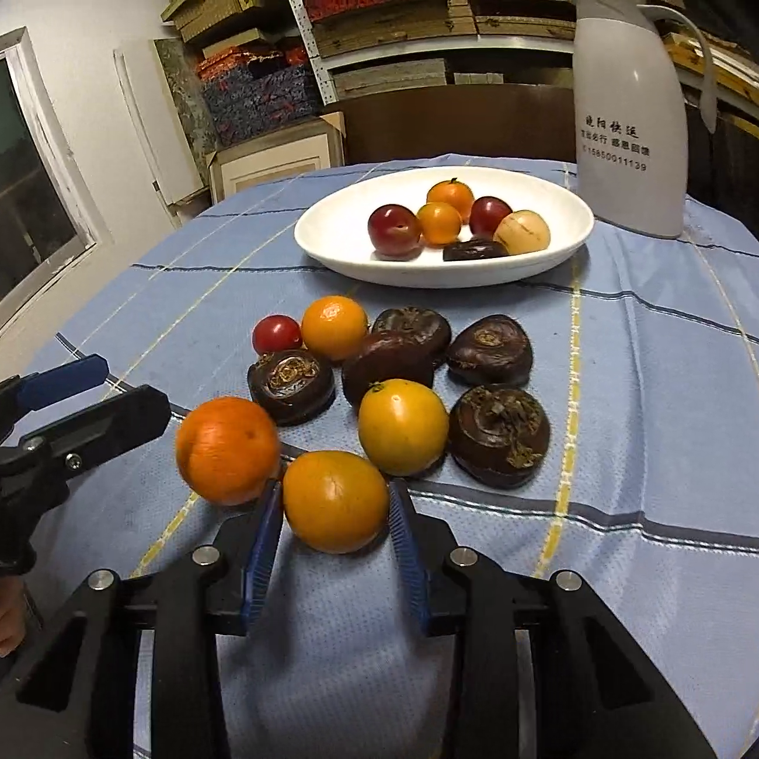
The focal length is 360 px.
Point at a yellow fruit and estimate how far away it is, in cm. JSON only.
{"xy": [403, 427], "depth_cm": 12.8}
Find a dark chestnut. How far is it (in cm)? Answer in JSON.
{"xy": [499, 435], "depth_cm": 12.4}
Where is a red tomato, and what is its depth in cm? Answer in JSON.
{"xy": [277, 334], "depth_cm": 20.3}
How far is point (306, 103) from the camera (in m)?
1.031
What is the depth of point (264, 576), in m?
0.081
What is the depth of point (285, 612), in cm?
11.8
